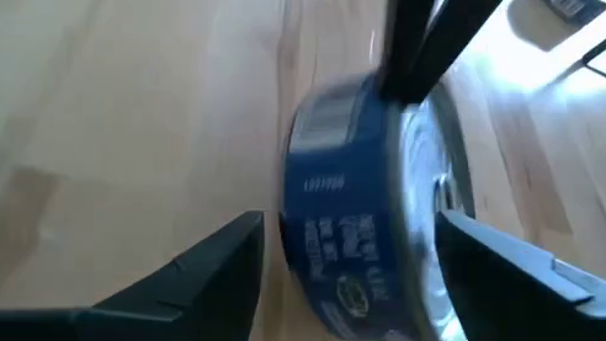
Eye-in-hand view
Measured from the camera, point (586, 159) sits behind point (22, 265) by 16.4 centimetres.
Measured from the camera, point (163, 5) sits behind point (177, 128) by 2.6 centimetres.
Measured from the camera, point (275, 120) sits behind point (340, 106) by 7.3 centimetres.
